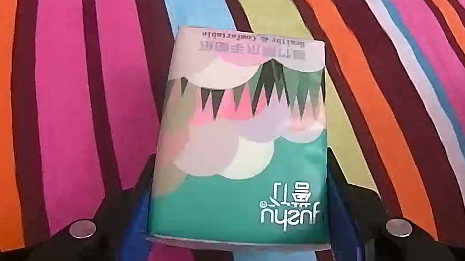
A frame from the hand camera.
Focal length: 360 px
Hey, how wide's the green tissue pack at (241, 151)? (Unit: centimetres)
4.6 centimetres

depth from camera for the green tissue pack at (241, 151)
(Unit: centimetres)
9.2 centimetres

